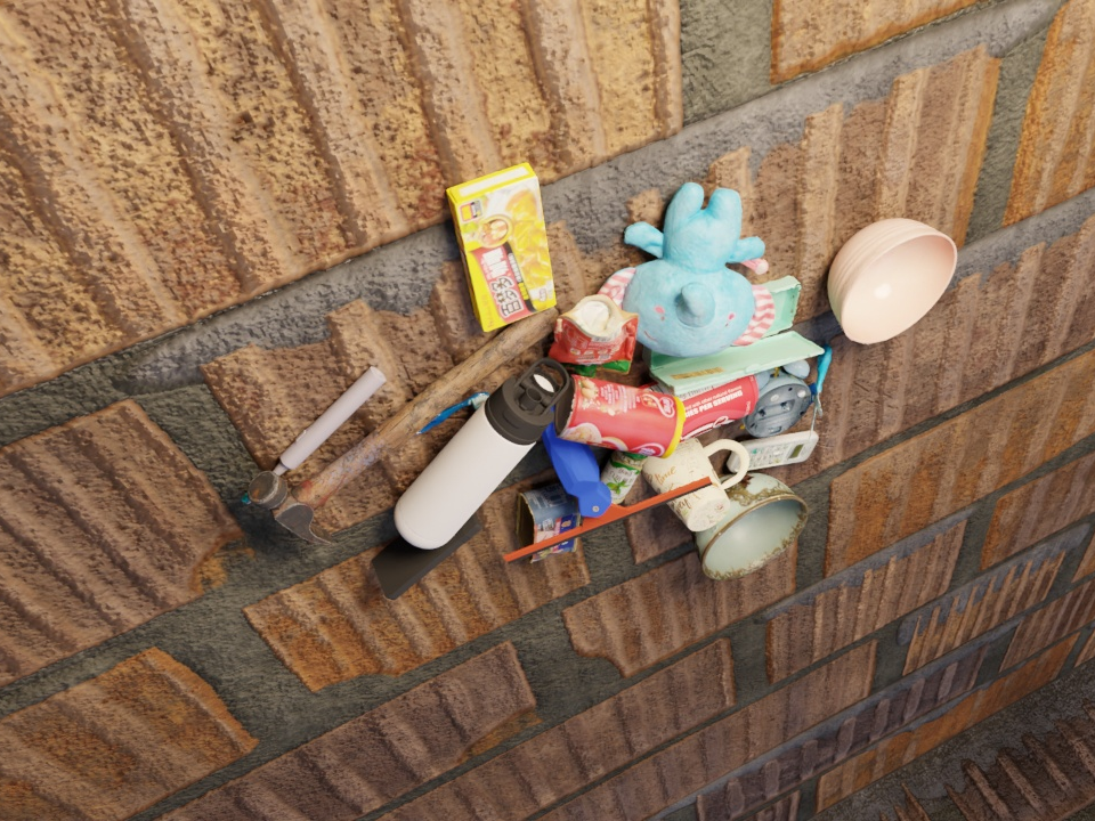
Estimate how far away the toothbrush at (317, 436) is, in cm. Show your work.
Opposite edges: (253, 504), (383, 374)
Physical size across the view ≈ 17.3 cm
Apparent size = √((383 − 253)² + (504 − 374)²) = 184 px
Focal length ≈ 1050 px
Distance from the camera = focal length × physical size / apparent size = 1050 × 17.3 / 184 = 98.7 cm
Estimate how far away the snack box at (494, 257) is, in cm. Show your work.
Opposite edges: (489, 173), (525, 317)
Physical size across the view ≈ 13.2 cm
Apparent size = √((525 − 489)² + (317 − 173)²) = 148 px
Distance from the camera = focal length × physical size / apparent size = 1050 × 13.2 / 148 = 93.6 cm
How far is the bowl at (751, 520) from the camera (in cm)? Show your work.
Opposite edges: (705, 575), (792, 489)
Physical size across the view ≈ 16.0 cm
Apparent size = √((792 − 705)² + (575 − 489)²) = 122 px
Distance from the camera = focal length × physical size / apparent size = 1050 × 16.0 / 122 = 137.7 cm
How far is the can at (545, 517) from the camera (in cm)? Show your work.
Opposite edges: (549, 484), (549, 557)
Physical size across the view ≈ 8.6 cm
Apparent size = 557 − 484 = 73 px
Distance from the camera = focal length × physical size / apparent size = 1050 × 8.6 / 73 = 123.7 cm
